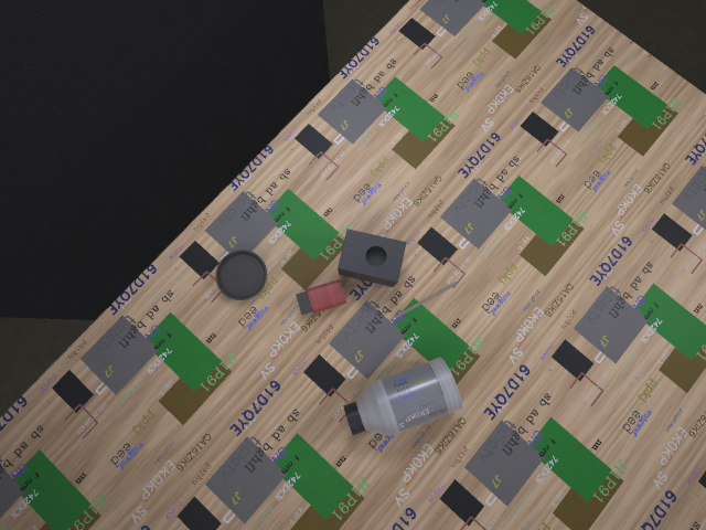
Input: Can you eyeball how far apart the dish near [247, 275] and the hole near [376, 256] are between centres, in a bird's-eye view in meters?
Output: About 0.148 m.
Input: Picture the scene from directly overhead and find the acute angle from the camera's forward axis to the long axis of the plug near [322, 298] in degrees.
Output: About 72 degrees.
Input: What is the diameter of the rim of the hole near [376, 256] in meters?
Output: About 0.021 m.
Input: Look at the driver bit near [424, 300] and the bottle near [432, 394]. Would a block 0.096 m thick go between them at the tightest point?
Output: No.
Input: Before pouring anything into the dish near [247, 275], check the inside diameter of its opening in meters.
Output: About 0.053 m.
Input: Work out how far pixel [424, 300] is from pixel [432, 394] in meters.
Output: About 0.106 m.
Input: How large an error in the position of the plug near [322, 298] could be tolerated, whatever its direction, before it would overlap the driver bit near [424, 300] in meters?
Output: About 0.055 m.
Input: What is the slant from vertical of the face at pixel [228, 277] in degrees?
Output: About 90 degrees.
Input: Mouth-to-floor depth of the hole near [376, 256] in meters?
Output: About 0.013 m.
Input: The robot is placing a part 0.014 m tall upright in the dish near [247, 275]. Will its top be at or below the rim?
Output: No.
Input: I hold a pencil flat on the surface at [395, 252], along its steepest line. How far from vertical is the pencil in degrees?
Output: About 90 degrees.
